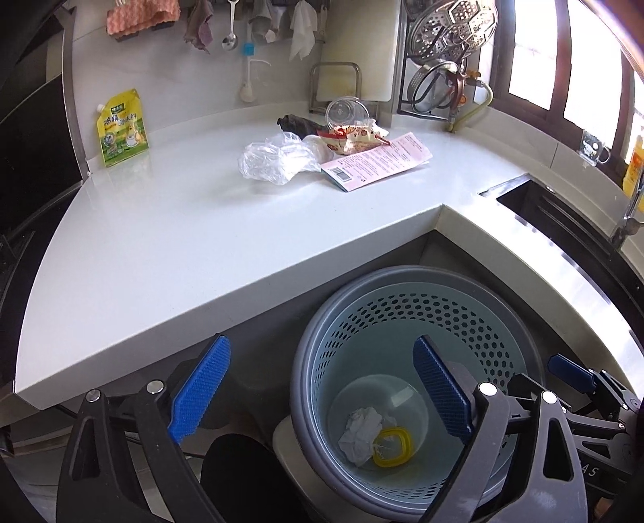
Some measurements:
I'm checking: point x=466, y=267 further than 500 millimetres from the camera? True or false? false
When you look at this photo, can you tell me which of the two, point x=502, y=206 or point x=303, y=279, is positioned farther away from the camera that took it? point x=502, y=206
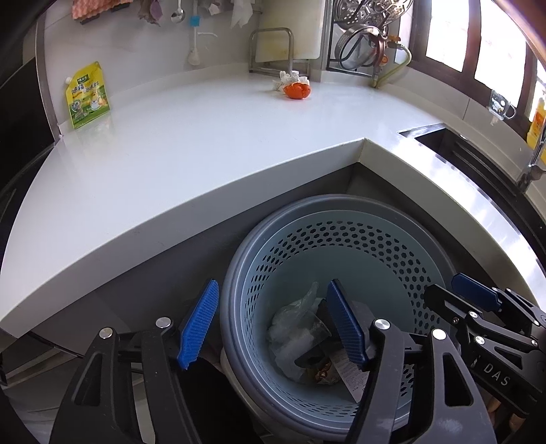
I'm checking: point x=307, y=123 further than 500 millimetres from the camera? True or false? false
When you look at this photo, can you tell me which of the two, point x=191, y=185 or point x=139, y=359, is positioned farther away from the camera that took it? point x=191, y=185
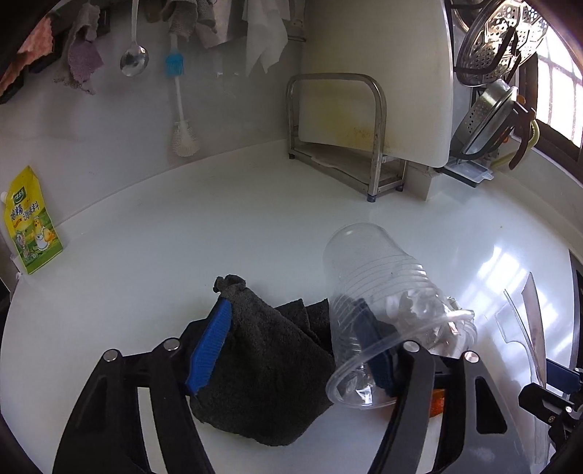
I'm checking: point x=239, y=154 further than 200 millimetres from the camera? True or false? true
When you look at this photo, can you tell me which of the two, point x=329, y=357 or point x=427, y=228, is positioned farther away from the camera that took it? point x=427, y=228
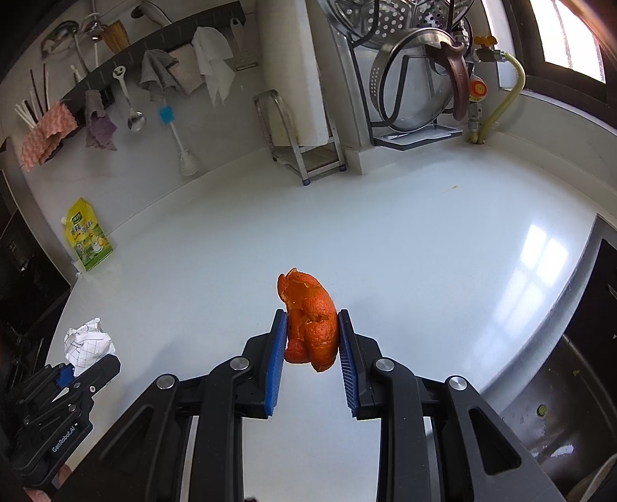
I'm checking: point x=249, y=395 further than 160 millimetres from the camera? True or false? false
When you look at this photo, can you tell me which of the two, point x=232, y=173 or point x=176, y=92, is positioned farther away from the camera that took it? point x=232, y=173
